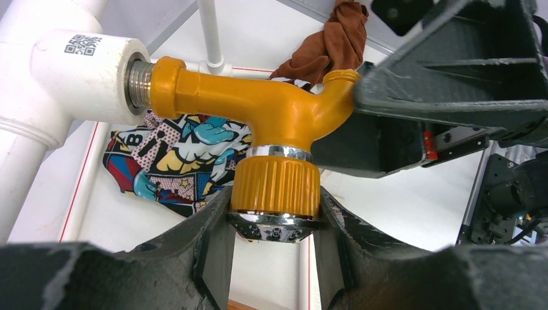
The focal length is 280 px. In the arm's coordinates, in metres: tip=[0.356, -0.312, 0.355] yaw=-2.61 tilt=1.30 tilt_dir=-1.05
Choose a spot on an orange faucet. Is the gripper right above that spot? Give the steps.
Orange faucet: pixel (290, 116)
Spot straight below the gripper: (274, 190)
Offset right in the picture ≈ 0.005 m
Offset up in the picture ≈ 0.020 m
Picture right, in the arm's axes = (cos(yaw), sin(yaw)) = (cos(-2.61), sin(-2.61)) = (-0.862, -0.507)
Picture up, in the arm's axes = (-sin(yaw), cos(yaw)) = (0.507, -0.862)
Move = offset right × picture right + offset up × picture up = 0.005 × (-0.862, -0.507) + 0.020 × (0.507, -0.862) = (0.006, -0.020) m
Target = tip + move = (0.356, -0.312) + (0.006, -0.020) = (0.362, -0.332) m
Distance to move = √(0.006² + (-0.020)²) = 0.021 m
Lined up (within 0.02 m)? 0.021 ≥ 0.02, so no
